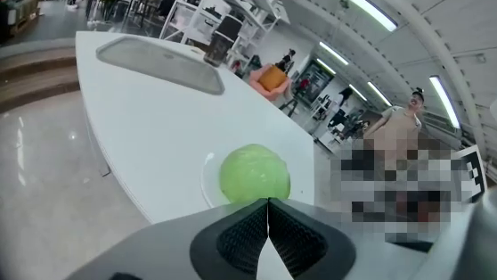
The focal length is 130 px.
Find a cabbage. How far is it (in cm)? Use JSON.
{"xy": [252, 172], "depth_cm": 14.7}
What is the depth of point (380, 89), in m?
3.988
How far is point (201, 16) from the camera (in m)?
1.330
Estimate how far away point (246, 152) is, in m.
0.166
